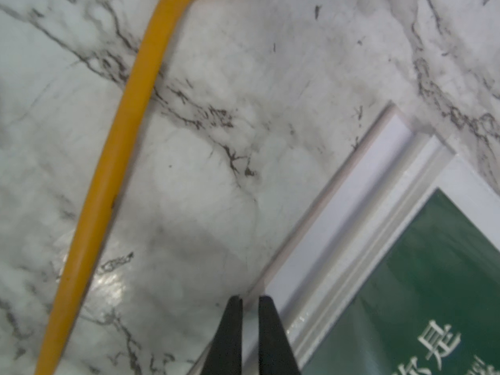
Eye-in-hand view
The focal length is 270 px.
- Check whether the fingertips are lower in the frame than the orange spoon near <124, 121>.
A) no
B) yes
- B
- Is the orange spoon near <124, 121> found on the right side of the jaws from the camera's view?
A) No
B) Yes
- A
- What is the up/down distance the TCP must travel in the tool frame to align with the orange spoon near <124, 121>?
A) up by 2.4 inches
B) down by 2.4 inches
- A
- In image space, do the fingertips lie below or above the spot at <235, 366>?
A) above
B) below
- A
